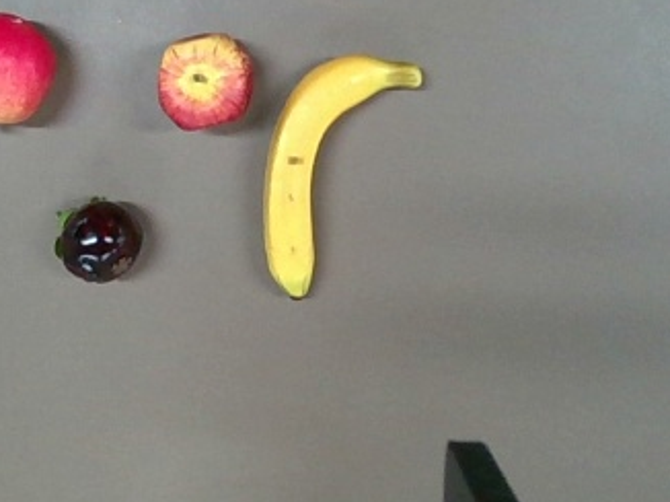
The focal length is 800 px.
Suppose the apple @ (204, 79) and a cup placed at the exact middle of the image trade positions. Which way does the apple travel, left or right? Right
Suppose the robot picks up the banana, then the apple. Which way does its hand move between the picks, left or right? Left
